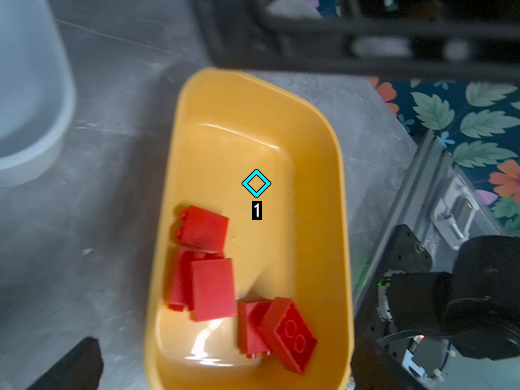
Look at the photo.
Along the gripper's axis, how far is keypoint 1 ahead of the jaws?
20.3cm more.

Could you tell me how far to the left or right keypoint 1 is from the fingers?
Looks like 2.9cm to the right.

